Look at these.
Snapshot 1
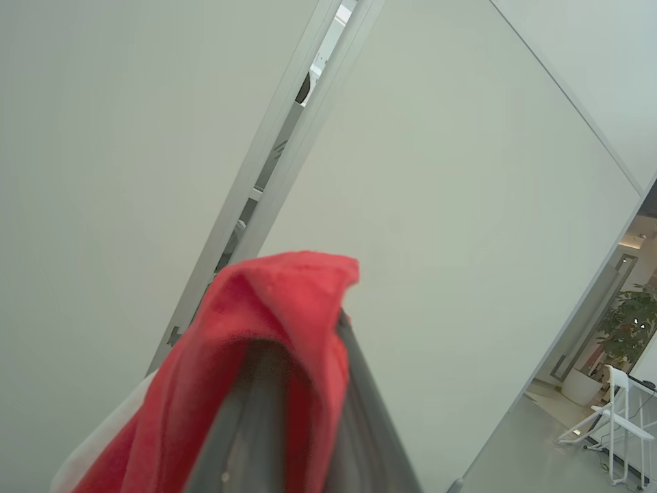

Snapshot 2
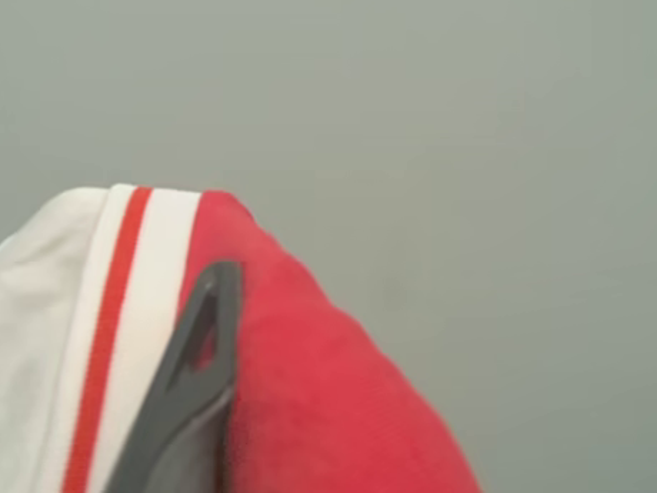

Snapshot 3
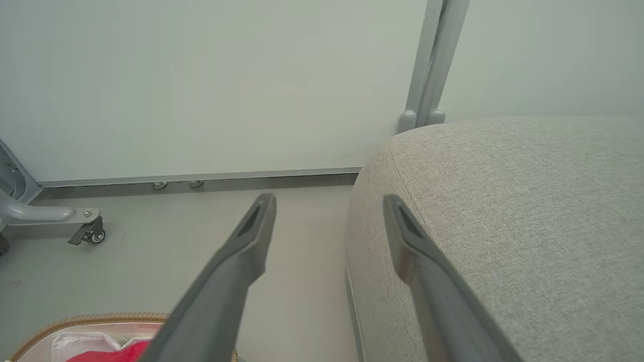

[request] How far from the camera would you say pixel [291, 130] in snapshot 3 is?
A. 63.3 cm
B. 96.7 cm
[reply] A
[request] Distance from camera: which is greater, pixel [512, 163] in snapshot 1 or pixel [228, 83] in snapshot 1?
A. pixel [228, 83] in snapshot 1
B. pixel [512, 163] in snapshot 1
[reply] B
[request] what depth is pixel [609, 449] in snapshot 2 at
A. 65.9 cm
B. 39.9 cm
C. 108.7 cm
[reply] A
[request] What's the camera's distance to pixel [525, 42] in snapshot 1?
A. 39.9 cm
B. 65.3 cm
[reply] B
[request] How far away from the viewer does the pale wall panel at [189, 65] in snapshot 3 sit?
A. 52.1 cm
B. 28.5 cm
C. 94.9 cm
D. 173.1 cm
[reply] A
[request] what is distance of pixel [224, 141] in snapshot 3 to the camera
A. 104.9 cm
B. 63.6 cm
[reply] B
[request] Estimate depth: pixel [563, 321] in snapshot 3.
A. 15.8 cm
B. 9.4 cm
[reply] A
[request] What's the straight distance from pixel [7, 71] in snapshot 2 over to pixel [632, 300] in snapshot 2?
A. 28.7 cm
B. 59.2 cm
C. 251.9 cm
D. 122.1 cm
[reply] B
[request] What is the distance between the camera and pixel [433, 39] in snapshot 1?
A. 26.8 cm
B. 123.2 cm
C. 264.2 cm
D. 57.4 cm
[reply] D
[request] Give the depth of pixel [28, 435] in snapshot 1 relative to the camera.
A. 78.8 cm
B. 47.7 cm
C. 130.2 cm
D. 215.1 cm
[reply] B
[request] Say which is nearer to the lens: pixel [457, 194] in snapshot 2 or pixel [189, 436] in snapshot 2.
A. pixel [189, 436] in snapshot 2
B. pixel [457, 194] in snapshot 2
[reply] A
